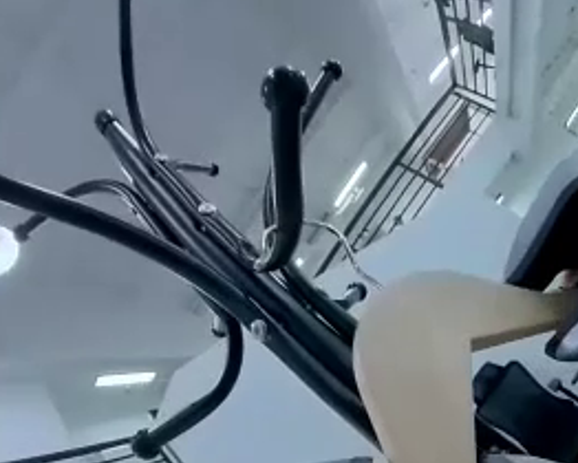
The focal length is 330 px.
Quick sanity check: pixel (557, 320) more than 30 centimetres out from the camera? no
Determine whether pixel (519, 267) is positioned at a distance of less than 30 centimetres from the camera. yes
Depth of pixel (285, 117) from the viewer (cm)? 14.9 centimetres
